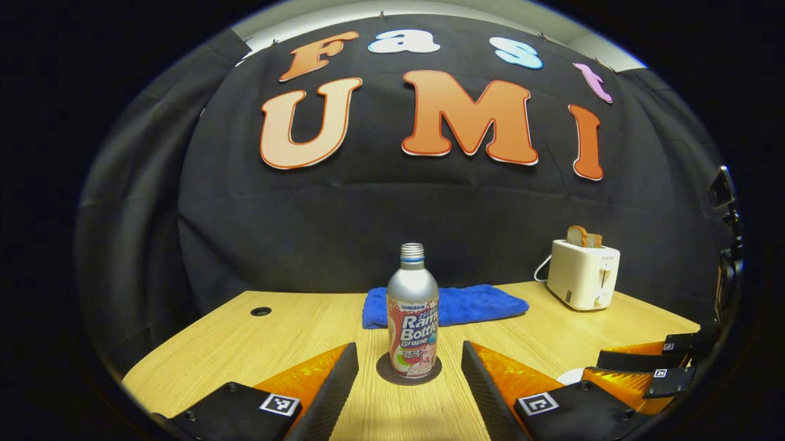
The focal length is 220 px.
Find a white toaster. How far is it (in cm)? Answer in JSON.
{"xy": [583, 268], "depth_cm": 39.8}
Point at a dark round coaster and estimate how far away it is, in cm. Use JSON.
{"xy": [384, 365], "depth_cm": 27.9}
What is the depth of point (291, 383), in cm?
8.7
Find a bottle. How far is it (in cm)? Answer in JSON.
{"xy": [412, 288], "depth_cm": 23.7}
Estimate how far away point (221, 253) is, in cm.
51.0
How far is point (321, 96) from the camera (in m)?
0.432
